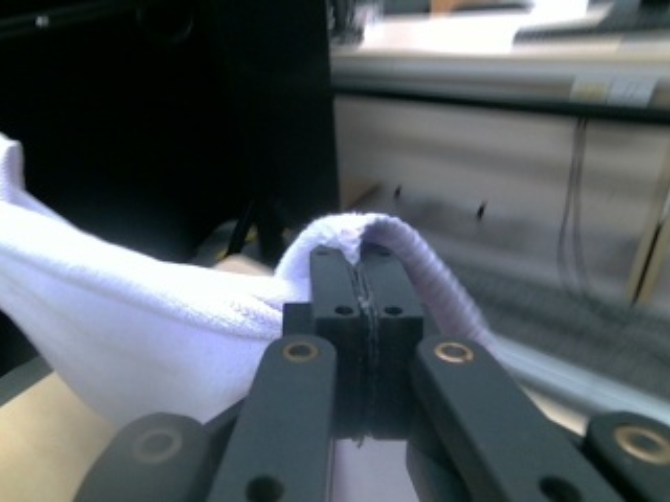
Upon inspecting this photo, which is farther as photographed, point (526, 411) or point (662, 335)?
point (662, 335)

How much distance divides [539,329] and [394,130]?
809 mm

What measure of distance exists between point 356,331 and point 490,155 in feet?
4.882

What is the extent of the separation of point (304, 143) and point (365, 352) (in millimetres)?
1224

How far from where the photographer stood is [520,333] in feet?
4.775

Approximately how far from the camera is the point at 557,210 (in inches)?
56.43

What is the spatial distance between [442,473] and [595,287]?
1.674m

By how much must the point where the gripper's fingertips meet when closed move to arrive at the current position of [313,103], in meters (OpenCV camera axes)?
(-0.064, -0.410, 1.130)

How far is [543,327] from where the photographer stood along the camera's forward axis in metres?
1.462

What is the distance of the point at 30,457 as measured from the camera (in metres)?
0.491

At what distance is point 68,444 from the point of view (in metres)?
0.498

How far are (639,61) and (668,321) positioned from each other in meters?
0.782

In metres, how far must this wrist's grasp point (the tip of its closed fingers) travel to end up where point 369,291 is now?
0.022

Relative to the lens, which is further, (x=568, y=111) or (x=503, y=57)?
(x=503, y=57)

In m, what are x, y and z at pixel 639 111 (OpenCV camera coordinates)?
(0.550, -0.252, 0.851)

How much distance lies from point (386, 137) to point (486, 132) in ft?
1.204

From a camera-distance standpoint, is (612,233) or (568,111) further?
(612,233)

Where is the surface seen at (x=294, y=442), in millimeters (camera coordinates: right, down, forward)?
(-5, 22, 53)

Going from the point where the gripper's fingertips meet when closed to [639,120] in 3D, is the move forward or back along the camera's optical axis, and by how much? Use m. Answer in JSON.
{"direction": "forward", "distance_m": 0.743}

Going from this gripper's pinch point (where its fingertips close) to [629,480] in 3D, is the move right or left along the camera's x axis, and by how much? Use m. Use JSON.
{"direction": "right", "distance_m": 0.028}

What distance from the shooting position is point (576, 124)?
4.119 feet

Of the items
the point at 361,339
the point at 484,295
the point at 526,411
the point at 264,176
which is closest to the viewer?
the point at 526,411

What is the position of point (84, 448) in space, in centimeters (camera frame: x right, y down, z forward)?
(-28.0, 22.2, 49.1)

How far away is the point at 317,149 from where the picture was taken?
1317mm

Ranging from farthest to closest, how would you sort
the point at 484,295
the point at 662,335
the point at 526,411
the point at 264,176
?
the point at 484,295 > the point at 662,335 > the point at 264,176 > the point at 526,411

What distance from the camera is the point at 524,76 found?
1.230 meters

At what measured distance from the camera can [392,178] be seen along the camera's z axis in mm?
1747
